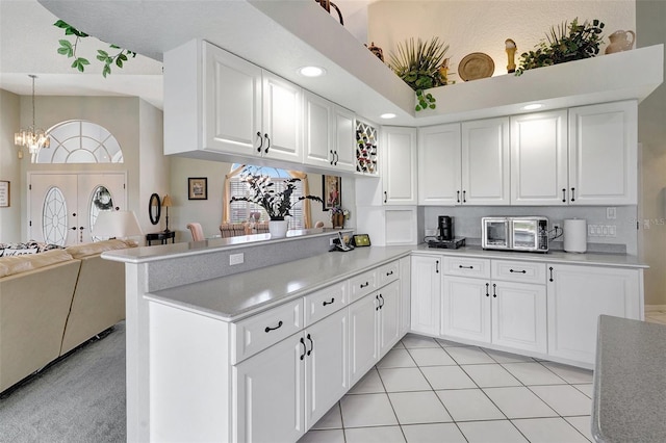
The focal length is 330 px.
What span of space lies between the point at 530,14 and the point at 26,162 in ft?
27.8

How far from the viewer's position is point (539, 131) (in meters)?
3.12

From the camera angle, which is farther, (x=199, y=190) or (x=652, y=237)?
(x=199, y=190)

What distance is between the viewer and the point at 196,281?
1989 millimetres

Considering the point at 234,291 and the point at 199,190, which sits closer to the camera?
the point at 234,291

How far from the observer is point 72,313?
3016mm

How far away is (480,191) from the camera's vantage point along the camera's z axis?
3.41 meters

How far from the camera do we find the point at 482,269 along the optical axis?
10.2 ft

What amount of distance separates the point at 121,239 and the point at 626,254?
5.23m

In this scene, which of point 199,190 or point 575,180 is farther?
point 199,190

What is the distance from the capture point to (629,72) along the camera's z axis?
8.22 ft

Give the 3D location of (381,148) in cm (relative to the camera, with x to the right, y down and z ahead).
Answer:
(53, -80, 364)

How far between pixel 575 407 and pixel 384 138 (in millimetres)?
2807

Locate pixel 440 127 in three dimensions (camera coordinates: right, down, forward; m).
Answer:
(1.17, -1.02, 3.60)

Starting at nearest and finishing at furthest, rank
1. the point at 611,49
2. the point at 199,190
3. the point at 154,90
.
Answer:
the point at 611,49 < the point at 154,90 < the point at 199,190

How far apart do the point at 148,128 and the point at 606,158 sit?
24.6ft

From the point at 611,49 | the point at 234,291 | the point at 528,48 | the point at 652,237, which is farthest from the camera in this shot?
the point at 652,237

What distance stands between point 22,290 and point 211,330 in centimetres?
208

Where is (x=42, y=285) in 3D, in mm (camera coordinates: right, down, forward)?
(-2330, 513, 2662)

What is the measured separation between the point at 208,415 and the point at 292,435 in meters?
0.50

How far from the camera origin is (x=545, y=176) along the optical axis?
122 inches

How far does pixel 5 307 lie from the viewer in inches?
93.6

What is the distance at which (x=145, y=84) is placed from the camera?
5785mm
